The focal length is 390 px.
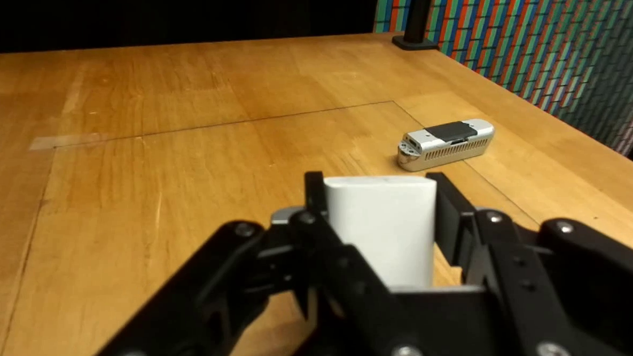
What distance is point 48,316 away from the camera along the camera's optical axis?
0.187 m

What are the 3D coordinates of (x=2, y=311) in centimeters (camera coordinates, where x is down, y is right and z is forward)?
(6.4, -15.1, 18.7)

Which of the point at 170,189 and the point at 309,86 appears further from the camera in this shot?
the point at 309,86

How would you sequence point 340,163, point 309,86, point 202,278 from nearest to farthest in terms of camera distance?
1. point 202,278
2. point 340,163
3. point 309,86

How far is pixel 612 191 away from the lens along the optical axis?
0.298 metres

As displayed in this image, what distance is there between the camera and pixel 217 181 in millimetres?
281

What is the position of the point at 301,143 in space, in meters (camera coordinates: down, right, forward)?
(-0.029, -0.013, 0.330)

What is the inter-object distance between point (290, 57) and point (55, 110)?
0.266 m

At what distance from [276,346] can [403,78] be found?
1.184 feet

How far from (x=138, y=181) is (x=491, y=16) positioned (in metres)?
0.816

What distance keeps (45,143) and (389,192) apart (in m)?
0.293

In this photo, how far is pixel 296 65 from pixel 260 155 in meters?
0.203

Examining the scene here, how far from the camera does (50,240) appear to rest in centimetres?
22.6

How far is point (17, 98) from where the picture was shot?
0.370 m

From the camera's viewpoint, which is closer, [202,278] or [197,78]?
[202,278]

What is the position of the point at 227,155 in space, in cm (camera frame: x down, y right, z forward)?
(-1.8, -7.0, 31.0)

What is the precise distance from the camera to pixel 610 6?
3.054 ft

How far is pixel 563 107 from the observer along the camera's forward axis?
1.092 meters

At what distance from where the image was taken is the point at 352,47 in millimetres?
546

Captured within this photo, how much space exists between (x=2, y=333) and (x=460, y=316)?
0.660 ft

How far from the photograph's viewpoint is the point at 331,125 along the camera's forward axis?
35.9cm

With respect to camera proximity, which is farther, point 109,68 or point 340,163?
point 109,68

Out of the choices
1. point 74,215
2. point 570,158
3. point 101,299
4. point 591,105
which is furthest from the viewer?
point 591,105
